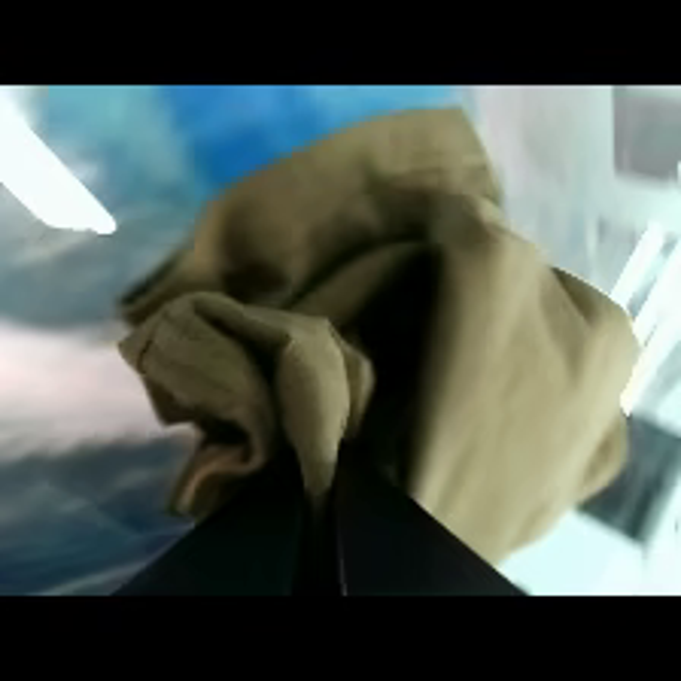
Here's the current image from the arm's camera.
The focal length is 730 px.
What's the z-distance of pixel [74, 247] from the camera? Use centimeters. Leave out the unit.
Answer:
16.4
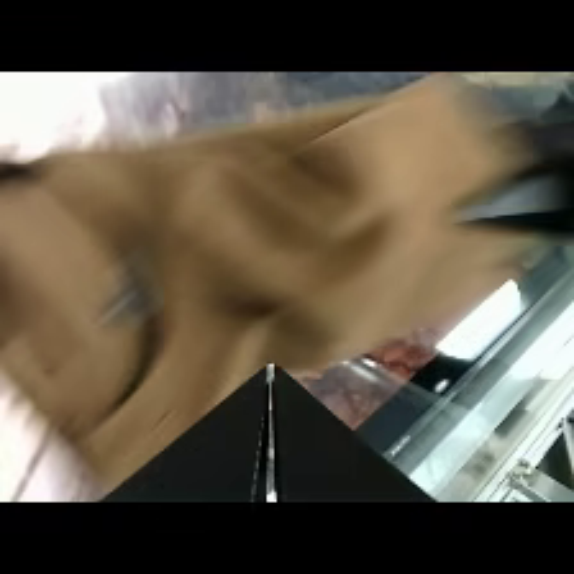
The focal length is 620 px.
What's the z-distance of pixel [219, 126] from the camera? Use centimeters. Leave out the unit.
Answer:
44.0
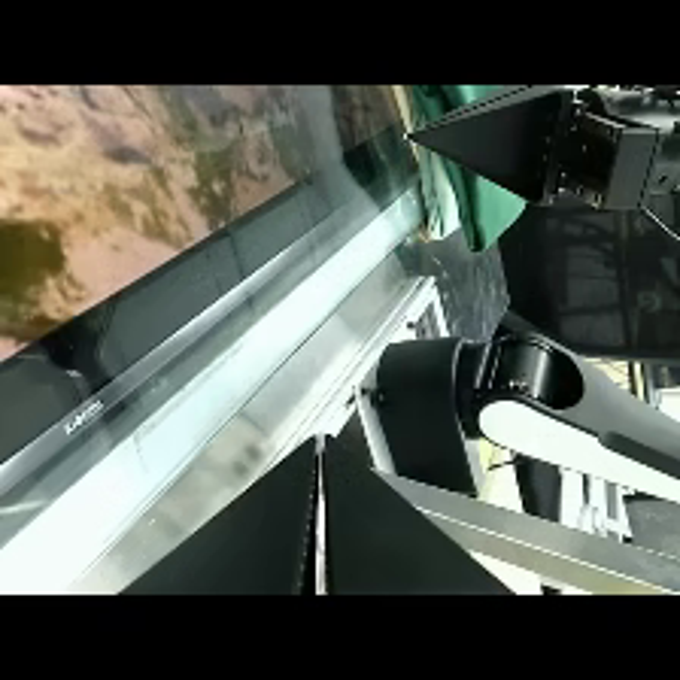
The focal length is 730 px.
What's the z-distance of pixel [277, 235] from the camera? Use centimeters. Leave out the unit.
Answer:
57.1
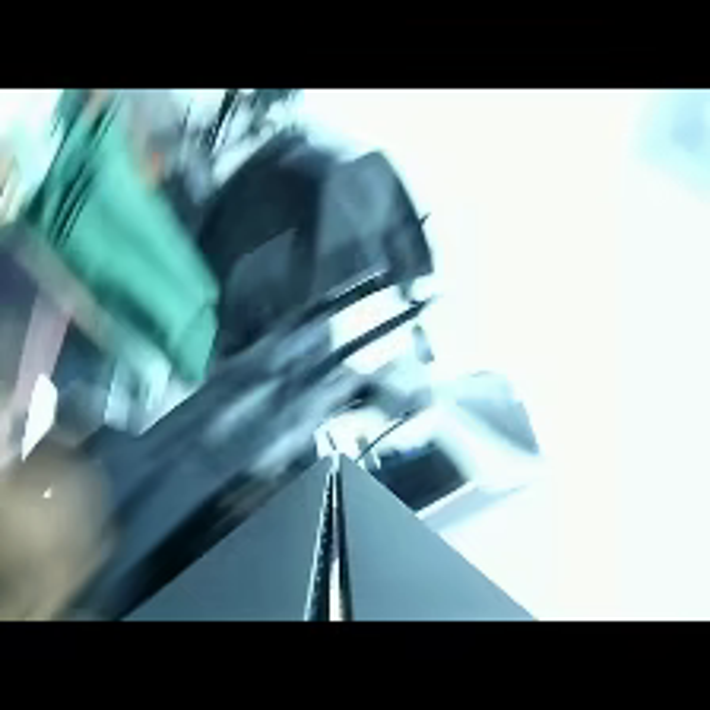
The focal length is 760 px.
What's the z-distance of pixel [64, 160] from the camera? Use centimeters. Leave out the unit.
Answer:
76.4
